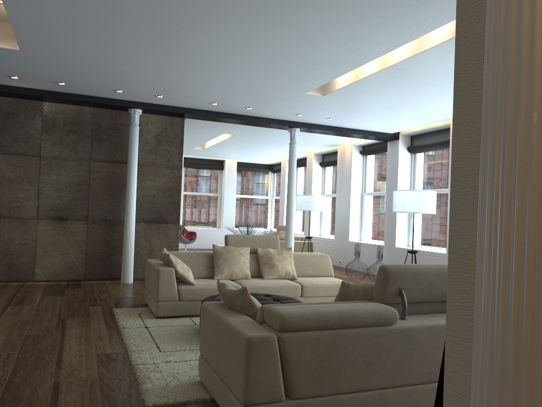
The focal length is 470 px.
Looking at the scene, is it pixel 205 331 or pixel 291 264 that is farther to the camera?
pixel 291 264

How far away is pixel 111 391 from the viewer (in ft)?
10.4

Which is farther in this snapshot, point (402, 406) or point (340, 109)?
point (340, 109)

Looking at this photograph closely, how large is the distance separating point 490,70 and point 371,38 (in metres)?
3.93

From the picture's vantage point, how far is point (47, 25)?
4591 mm

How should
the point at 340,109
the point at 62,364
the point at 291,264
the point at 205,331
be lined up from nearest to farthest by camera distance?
the point at 205,331, the point at 62,364, the point at 291,264, the point at 340,109

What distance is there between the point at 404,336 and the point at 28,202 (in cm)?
661

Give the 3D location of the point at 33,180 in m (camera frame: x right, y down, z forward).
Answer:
(-3.80, -0.36, 7.51)

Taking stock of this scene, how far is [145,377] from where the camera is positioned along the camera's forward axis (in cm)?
341

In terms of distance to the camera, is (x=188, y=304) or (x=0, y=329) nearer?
(x=0, y=329)

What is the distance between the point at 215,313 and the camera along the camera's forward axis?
10.1ft

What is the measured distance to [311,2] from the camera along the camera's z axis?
12.7 ft

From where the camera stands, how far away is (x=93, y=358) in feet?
12.6

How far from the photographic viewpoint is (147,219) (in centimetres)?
819

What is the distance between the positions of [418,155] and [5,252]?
7789 millimetres

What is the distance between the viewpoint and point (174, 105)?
25.8 ft

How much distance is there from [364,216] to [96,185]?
6.27 meters

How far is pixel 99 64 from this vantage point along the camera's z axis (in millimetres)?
5805

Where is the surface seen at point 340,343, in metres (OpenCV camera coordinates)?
(0.40, 0.81, 2.72)

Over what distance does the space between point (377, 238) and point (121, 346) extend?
7.63 meters

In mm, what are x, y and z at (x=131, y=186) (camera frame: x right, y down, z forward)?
(-2315, -286, 7791)

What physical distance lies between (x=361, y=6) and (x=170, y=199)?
5348mm

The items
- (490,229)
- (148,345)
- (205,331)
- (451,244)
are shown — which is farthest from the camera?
(148,345)
